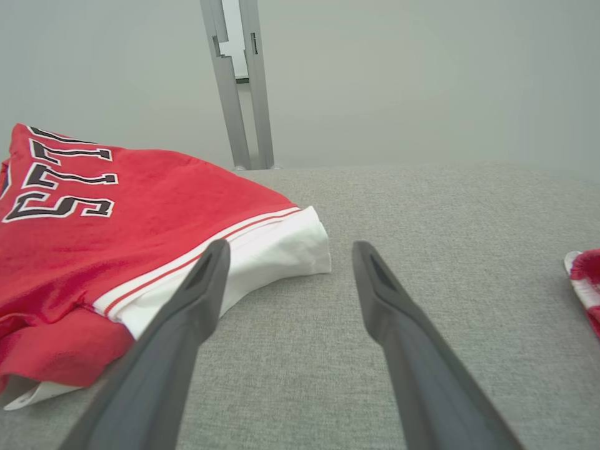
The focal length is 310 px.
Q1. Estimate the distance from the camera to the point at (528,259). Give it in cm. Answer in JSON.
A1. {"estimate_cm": 23.9}

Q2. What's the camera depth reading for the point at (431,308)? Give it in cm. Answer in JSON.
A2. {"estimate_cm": 20.3}

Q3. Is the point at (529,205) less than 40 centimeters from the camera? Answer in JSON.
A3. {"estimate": true}

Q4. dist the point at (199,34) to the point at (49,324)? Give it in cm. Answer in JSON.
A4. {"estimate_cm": 57.3}

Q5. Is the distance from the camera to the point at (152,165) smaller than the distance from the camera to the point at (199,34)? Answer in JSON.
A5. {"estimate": true}

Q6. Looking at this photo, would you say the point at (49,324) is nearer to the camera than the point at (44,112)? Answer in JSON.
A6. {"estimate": true}

